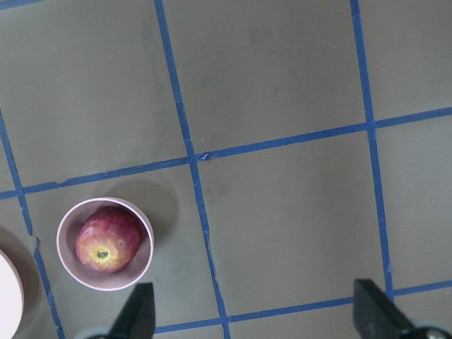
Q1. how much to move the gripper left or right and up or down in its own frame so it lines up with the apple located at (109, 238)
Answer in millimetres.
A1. Left by 151 mm; down by 44 mm

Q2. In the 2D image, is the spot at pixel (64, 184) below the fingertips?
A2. No

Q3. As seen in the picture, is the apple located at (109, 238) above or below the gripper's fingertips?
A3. Above

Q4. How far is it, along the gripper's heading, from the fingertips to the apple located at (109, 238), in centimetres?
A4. 21.5 cm

